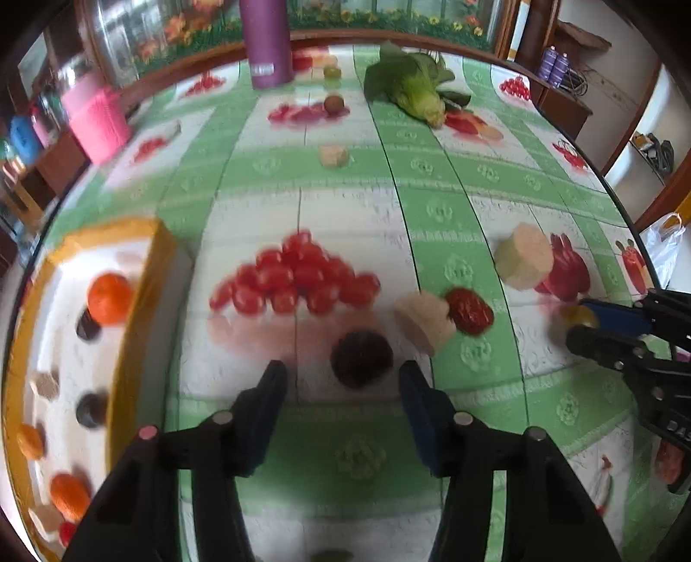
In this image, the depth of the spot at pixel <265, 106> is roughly 0.245 metres.
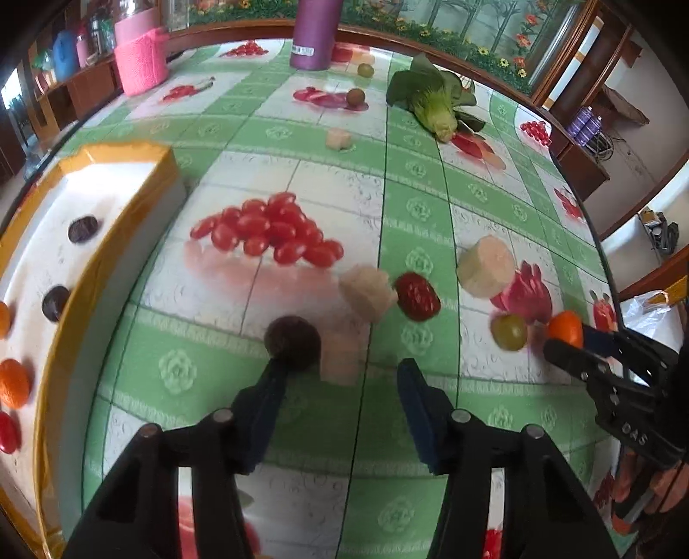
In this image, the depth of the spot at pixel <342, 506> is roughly 0.101 metres.
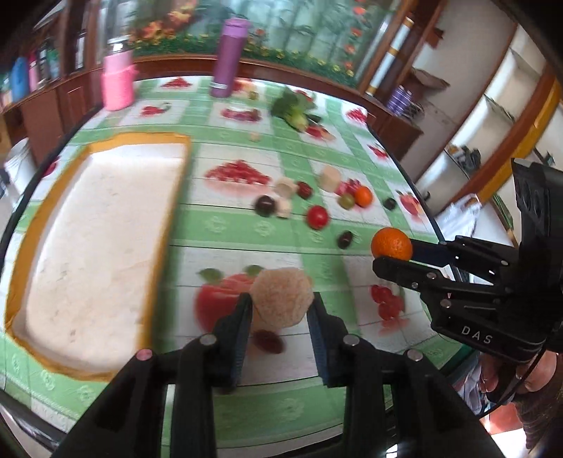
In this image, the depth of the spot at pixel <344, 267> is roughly 0.263 metres.
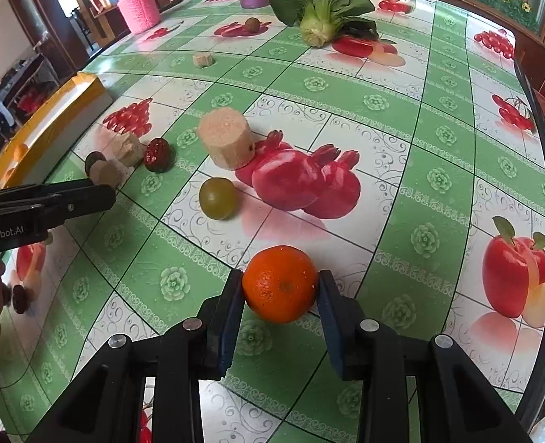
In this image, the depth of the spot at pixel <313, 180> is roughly 0.162 metres.
